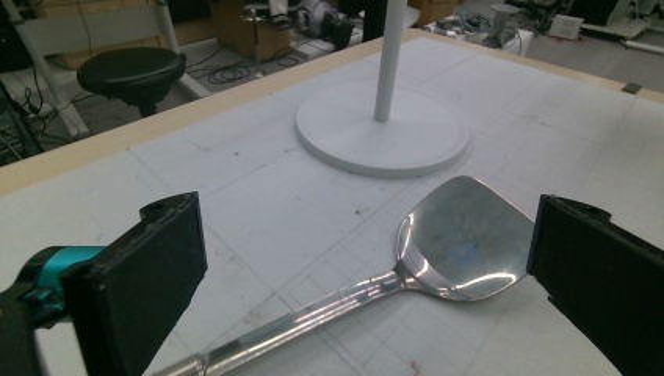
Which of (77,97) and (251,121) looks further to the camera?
(77,97)

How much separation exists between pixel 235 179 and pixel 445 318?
22.9 cm

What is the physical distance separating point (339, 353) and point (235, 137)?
0.902ft

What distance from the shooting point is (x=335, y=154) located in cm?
35.9

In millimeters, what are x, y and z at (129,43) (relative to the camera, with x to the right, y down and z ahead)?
(-1079, -770, 1791)

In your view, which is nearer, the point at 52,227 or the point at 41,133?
the point at 52,227

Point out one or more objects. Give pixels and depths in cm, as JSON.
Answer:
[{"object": "white gridded mat", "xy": [259, 179], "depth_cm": 34.3}]

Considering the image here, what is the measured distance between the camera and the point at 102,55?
1.13 meters

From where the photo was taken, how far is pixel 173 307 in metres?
0.07

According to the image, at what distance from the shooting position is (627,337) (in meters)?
0.06

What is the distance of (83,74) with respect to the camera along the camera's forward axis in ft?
3.34

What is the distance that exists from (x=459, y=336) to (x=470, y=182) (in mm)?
123

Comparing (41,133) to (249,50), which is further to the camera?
(249,50)

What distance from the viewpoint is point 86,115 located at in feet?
5.60

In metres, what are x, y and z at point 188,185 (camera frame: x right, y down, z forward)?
(-0.141, -0.002, 0.333)

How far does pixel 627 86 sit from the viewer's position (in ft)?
1.94

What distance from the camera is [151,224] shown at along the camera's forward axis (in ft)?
0.22

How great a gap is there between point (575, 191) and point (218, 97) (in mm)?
456
